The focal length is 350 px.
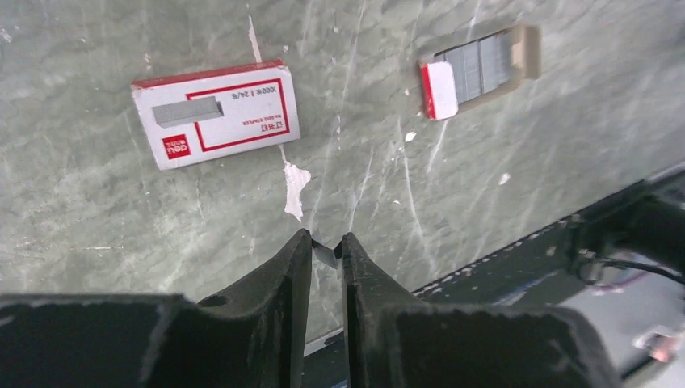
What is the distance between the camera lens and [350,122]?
8.12 inches

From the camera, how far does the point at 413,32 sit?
201 mm

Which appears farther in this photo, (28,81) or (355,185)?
(355,185)

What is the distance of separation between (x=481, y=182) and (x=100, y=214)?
0.25m

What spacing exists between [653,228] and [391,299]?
418mm

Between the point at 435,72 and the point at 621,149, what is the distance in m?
0.27

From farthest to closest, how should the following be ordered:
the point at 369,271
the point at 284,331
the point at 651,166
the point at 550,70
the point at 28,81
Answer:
the point at 651,166
the point at 550,70
the point at 28,81
the point at 369,271
the point at 284,331

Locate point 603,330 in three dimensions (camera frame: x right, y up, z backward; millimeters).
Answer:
(384, -196, -504)

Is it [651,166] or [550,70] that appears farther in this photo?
[651,166]

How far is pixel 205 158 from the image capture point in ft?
0.54

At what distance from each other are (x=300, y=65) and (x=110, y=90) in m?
0.09

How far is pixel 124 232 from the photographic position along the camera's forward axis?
0.18m

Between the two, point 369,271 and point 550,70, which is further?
point 550,70

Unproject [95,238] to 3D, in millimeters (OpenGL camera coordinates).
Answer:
(-123, -21, -172)

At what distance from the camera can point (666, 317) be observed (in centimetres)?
60.0

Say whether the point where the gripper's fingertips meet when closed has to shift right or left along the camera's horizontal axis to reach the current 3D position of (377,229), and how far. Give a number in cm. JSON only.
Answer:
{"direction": "right", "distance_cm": 3.2}

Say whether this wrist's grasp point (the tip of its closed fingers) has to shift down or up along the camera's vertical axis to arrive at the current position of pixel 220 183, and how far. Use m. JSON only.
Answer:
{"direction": "up", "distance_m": 0.025}

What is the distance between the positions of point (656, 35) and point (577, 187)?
0.14 metres

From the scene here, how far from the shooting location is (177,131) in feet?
0.51

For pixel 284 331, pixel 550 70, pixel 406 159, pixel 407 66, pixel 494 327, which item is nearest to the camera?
pixel 494 327

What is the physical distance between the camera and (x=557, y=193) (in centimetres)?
32.3

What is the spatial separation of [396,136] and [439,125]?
0.04m

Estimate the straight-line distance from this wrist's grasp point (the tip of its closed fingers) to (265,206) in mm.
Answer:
68

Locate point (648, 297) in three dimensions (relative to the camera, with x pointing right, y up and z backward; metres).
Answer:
(0.469, -0.155, -0.527)

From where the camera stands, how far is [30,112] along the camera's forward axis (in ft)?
0.47

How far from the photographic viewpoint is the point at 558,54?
0.839ft

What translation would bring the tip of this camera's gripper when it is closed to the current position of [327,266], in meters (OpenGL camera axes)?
(-0.004, -0.031, -0.092)
